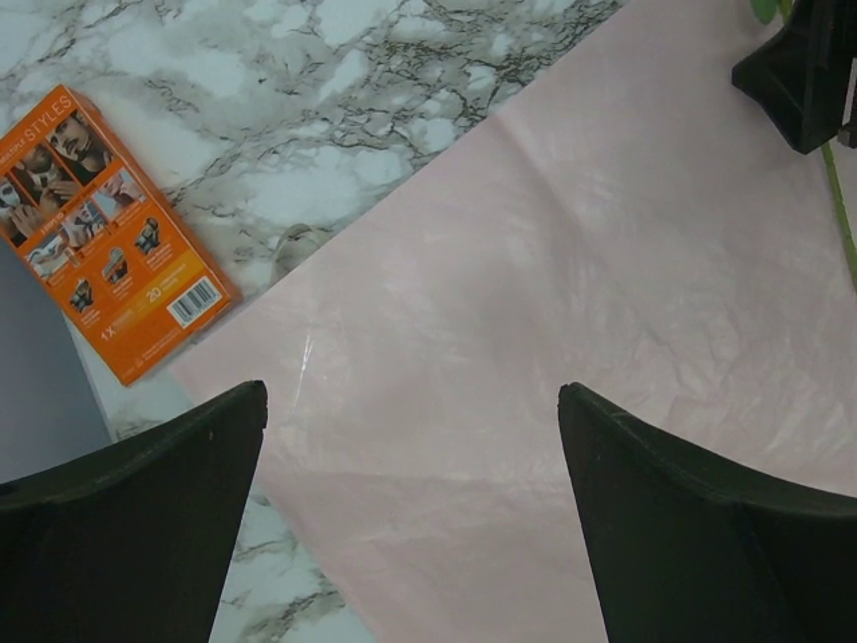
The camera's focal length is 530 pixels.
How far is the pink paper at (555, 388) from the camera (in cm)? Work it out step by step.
Physical size ≈ 41.3 cm
Edges: (320, 565), (826, 186)
Size in pixels = √((826 - 320)² + (565 - 186)²) = 632 px
Distance from the camera = focal length · physical size / size in pixels = 530 · 41.3 / 632 = 34.6 cm
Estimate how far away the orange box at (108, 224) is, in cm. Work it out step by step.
Physical size ≈ 10.0 cm
Edges: (39, 278), (155, 188)
Size in pixels = √((155 - 39)² + (278 - 188)²) = 147 px
Distance from the camera = focal length · physical size / size in pixels = 530 · 10.0 / 147 = 36.1 cm
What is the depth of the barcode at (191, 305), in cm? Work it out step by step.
Physical size ≈ 3.3 cm
Edges: (176, 318), (213, 287)
Size in pixels = √((213 - 176)² + (318 - 287)²) = 48 px
Distance from the camera = focal length · physical size / size in pixels = 530 · 3.3 / 48 = 36.4 cm
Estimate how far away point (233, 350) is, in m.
0.351
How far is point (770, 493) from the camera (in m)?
0.072
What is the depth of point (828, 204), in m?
0.334
